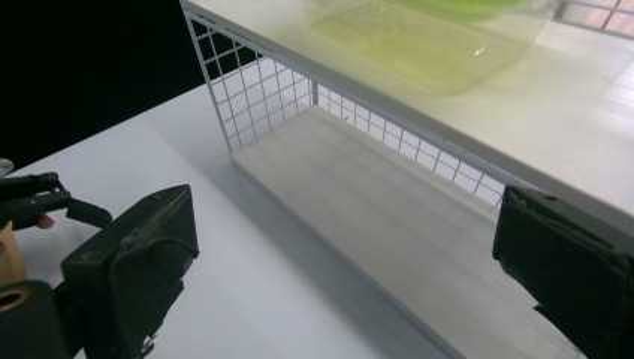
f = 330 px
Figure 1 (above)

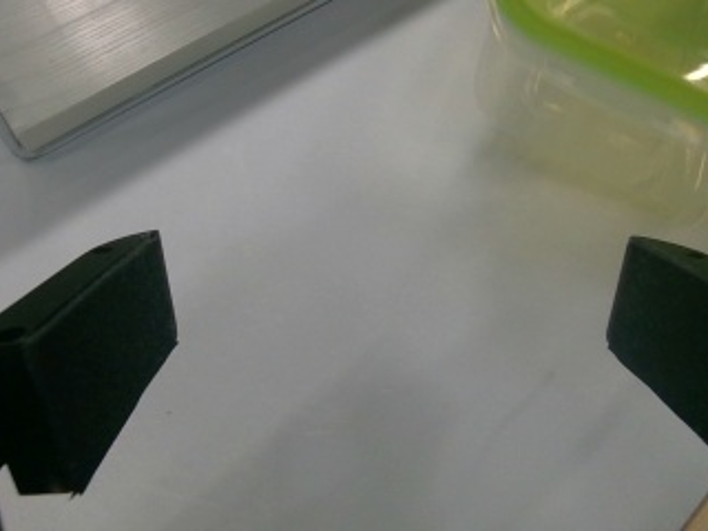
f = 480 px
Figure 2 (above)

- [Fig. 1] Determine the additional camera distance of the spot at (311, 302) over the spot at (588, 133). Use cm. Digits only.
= 15.7
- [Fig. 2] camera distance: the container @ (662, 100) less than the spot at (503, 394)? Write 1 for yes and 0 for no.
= 0
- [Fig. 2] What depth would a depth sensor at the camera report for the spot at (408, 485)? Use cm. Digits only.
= 12.5
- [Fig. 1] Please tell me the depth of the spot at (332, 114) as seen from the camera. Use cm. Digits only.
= 46.2
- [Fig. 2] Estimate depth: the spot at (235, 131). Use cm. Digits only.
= 20.5
